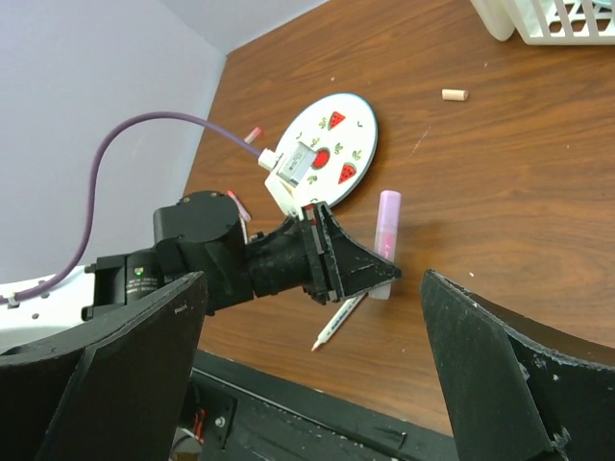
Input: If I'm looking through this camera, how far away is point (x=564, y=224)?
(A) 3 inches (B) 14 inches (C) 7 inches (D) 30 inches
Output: B
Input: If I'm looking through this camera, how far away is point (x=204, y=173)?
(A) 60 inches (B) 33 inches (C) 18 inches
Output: B
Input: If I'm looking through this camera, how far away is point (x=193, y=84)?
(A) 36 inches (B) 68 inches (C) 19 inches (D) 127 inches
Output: A
